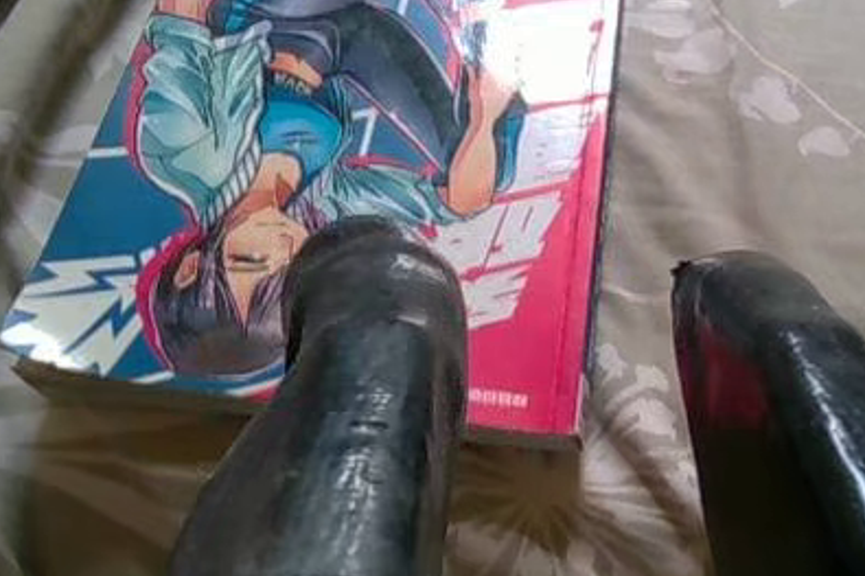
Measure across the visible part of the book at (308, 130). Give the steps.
True span ≈ 15.1 cm
Edge pixels: (117, 94), (604, 186)
Span in the image = √((604 − 117)² + (186 − 94)²) = 496 px
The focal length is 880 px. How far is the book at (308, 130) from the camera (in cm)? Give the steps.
Depth = focal length × true span ÷ span in the image = 880 × 15.1 ÷ 496 = 26.8 cm
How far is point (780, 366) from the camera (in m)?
0.070
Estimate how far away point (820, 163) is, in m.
0.281
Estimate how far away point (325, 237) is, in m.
0.105
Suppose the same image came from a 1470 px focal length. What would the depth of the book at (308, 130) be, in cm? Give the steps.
Depth = focal length × true span ÷ span in the image = 1470 × 15.1 ÷ 496 = 44.8 cm
